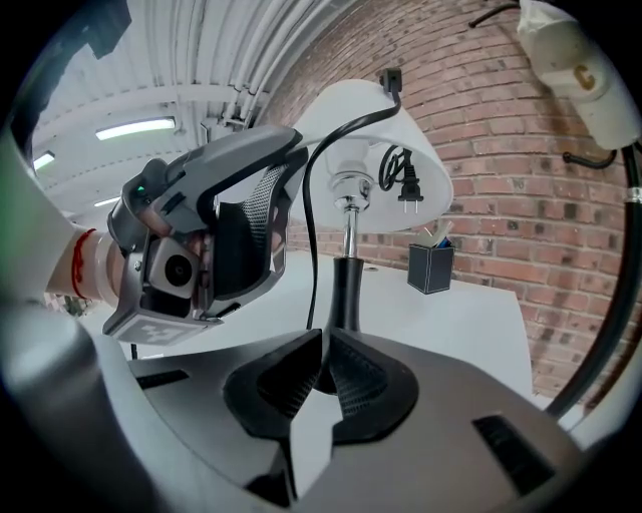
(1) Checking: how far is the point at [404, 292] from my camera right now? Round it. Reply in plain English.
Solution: 37 cm, roughly.
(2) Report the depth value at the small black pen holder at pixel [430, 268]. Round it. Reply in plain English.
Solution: I'd say 32 cm.
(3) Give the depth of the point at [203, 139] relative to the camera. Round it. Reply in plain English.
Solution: Looks like 183 cm.
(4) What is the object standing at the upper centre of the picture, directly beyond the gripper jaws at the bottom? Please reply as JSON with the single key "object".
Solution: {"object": "table lamp"}
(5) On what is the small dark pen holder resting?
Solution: On the white table
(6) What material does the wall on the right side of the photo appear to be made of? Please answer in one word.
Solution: Brick
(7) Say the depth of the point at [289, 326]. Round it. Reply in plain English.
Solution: Estimated at 28 cm.
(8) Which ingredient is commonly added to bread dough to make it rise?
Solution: Yeast
